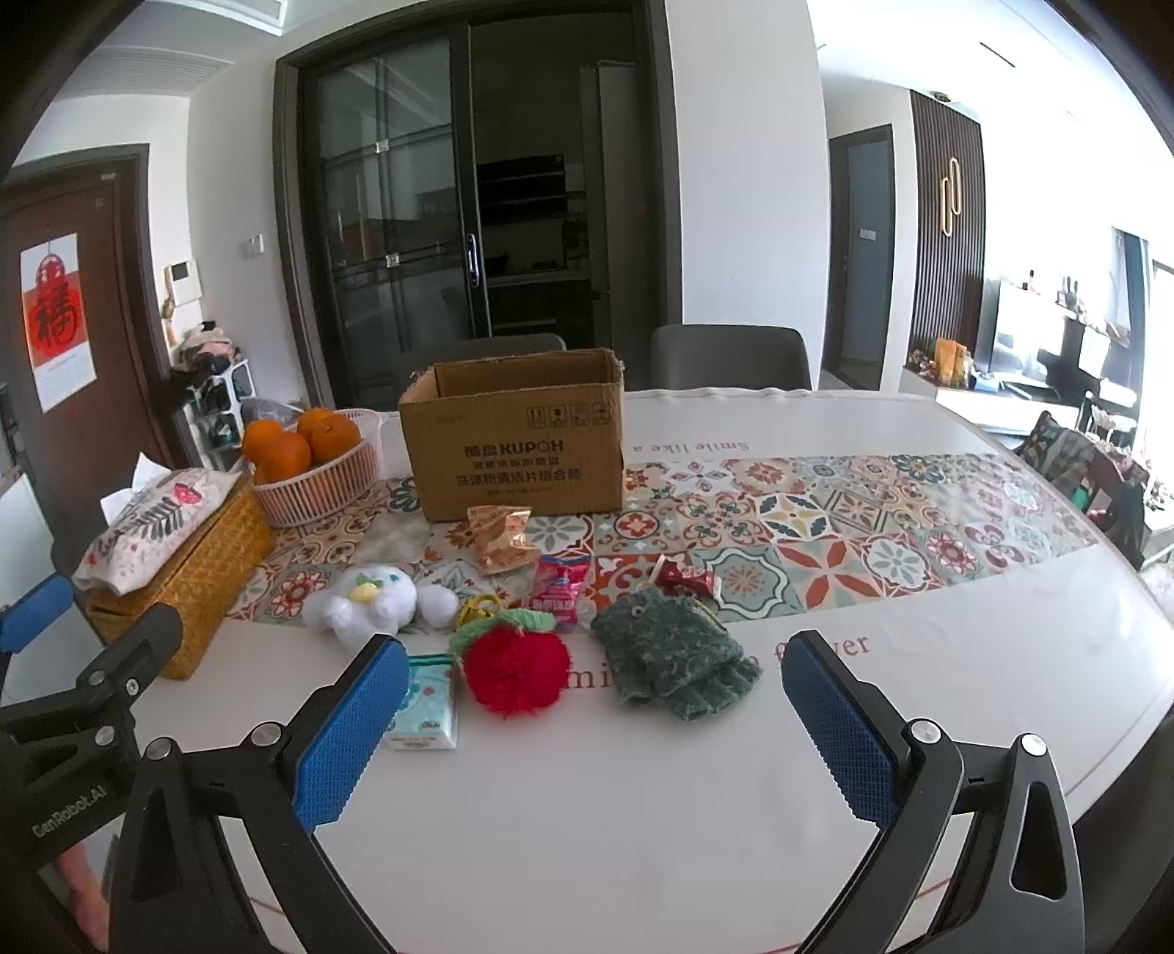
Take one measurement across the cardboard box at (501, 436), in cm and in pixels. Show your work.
True size ≈ 22.4 cm
Endpoints: (406, 443), (622, 428)
Size in the image = √((622 − 406)² + (443 − 428)²) = 217 px
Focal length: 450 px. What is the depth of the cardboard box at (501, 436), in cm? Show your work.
Distance from the camera = focal length × true size ÷ size in the image = 450 × 22.4 ÷ 217 = 46.5 cm
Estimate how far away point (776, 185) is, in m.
1.234
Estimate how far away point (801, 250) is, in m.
1.369
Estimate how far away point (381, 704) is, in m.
0.091
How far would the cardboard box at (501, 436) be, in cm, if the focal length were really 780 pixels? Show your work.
Distance from the camera = focal length × true size ÷ size in the image = 780 × 22.4 ÷ 217 = 80.5 cm
